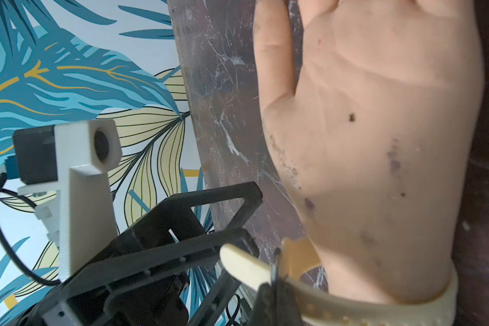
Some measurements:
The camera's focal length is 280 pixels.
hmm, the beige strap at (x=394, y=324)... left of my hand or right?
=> Right
